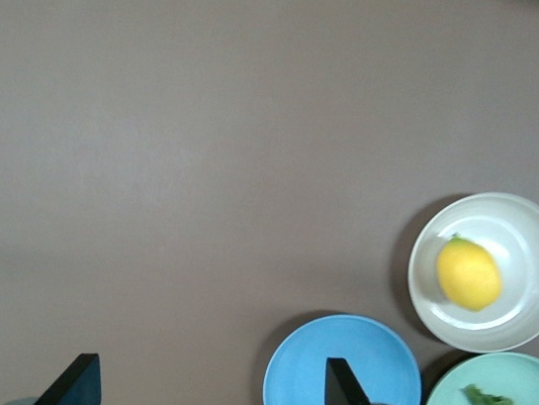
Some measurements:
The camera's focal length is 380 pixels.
- Right or left: which way to slide the gripper toward the lemon? Answer in a sentence.
- To bring the tool in line with the lemon, nudge it right.
- How much does the wrist need to advance for the fingertips to be even with the lemon? Answer in a sentence.
- The fingertips would draw level with the lemon after a forward move of 27.6 cm.
